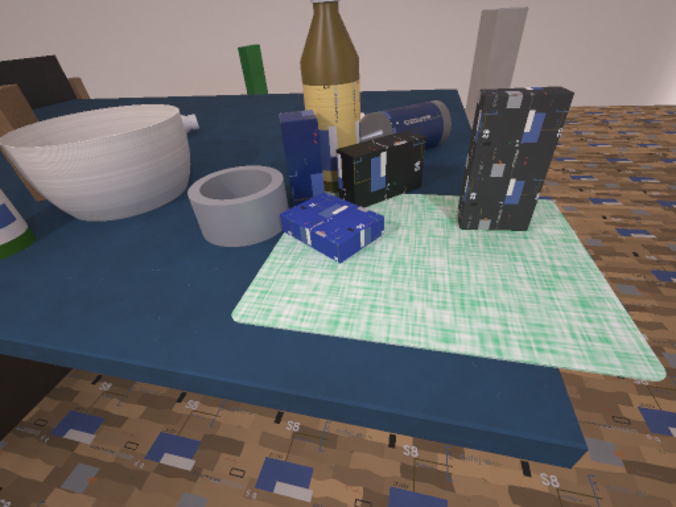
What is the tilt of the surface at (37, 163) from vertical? 2°.
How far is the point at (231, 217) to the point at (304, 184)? 0.09 metres.
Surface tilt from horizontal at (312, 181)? 90°.
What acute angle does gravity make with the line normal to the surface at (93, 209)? 68°.
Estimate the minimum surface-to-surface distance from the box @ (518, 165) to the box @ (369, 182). 0.08 metres.
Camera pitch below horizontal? 36°.
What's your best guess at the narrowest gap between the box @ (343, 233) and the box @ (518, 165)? 0.08 metres.
